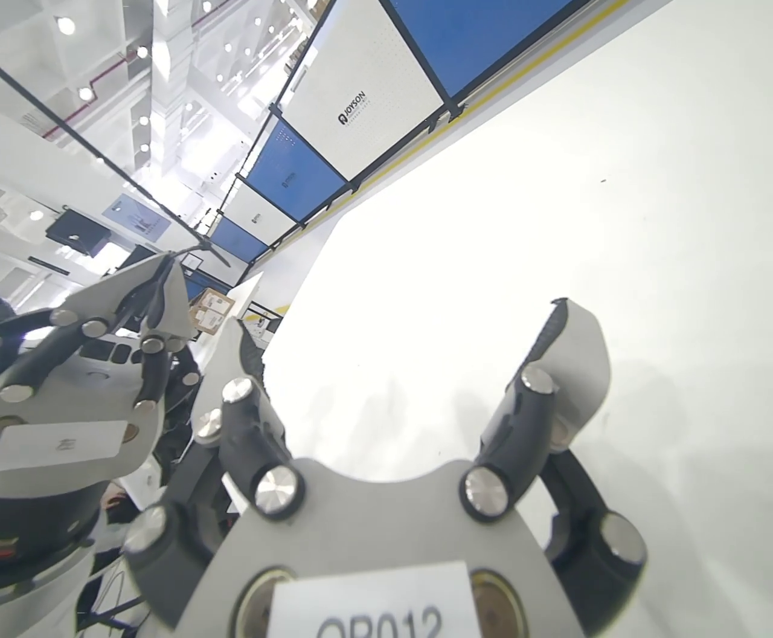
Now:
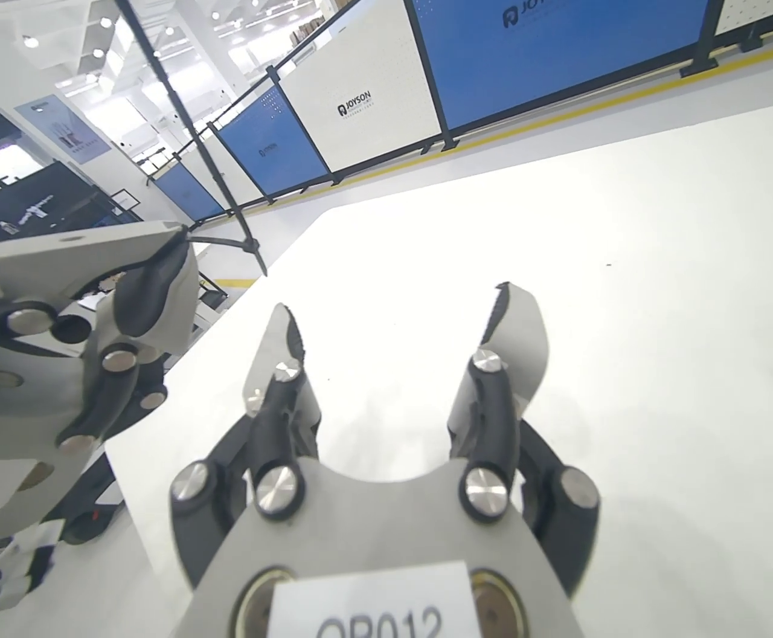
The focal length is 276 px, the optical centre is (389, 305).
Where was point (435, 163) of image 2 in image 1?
[445, 136]
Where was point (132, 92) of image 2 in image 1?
[175, 169]
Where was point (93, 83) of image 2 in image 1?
[147, 173]
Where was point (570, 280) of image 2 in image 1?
[562, 211]
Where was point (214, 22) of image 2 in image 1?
[220, 83]
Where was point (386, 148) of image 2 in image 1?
[393, 139]
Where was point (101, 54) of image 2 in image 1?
[147, 148]
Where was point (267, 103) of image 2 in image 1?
[278, 136]
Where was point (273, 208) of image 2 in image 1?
[308, 231]
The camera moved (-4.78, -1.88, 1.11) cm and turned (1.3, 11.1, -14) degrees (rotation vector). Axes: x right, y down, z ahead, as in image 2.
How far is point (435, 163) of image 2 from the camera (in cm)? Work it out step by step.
Match in image 1: (445, 136)
Lens distortion: small
With the camera's turn undone = (445, 136) rotated by (-1.3, -11.1, 14) degrees = (427, 161)
Shift in x = 427 - 435 = -8 px, too small to triangulate
Depth by eye ≈ 200.3 cm
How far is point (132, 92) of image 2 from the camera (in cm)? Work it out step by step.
Match in image 1: (175, 169)
Lens distortion: too large to triangulate
Depth by eye ≈ 400.9 cm
